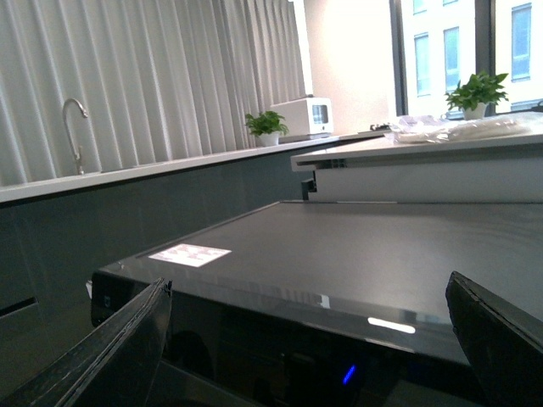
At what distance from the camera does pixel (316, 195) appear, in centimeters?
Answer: About 89.5 centimeters.
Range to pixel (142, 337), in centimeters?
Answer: Estimated at 8.3 centimeters.
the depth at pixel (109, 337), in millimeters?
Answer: Around 73 millimeters.
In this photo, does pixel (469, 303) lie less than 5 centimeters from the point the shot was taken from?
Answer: no
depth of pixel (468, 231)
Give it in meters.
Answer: The camera is 0.487 meters from pixel (468, 231).
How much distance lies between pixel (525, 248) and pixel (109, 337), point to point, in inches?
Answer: Around 18.7 inches.
